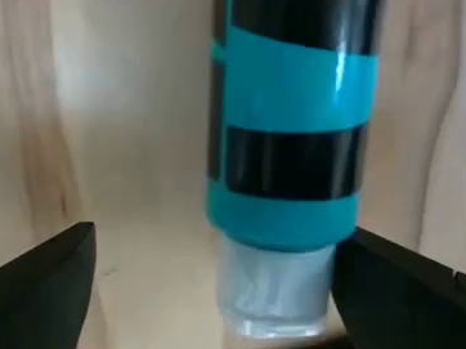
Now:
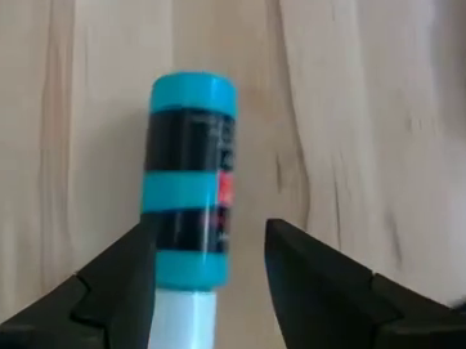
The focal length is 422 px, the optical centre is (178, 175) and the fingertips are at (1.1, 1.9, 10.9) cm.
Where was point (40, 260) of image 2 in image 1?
[22, 143]
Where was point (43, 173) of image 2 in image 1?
[6, 25]
